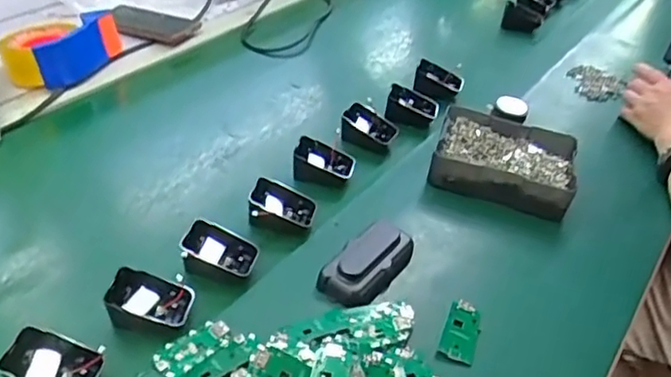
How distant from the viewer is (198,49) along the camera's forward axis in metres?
0.938

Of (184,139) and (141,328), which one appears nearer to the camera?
(141,328)

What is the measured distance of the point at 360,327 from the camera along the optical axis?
0.525 meters

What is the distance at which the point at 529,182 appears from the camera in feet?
2.204

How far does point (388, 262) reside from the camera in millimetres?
579

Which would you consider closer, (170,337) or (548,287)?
(170,337)

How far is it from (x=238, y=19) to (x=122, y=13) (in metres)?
0.197

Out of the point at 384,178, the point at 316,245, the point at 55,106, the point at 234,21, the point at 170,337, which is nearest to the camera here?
the point at 170,337

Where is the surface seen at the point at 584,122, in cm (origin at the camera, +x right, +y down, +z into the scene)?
(36.4, -9.6, 88.6)

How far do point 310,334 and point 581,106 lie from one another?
61.9 cm

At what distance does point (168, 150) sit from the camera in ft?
2.409

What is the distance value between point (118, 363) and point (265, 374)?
0.434 ft

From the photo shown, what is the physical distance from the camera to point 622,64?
1.202 m

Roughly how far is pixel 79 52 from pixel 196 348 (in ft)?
1.719

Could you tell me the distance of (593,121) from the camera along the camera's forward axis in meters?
0.892

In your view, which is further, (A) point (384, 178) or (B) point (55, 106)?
(B) point (55, 106)

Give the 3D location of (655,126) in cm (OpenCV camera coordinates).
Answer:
(42.7, -8.2, 81.0)

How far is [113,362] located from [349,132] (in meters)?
0.391

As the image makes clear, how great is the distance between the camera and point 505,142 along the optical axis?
29.36 inches

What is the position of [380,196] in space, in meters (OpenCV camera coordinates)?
(0.051, 0.009, 0.684)

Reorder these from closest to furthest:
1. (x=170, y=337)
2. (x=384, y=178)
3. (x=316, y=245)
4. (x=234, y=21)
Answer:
1. (x=170, y=337)
2. (x=316, y=245)
3. (x=384, y=178)
4. (x=234, y=21)

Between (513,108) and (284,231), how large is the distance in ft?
1.205

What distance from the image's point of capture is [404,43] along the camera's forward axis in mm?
1036
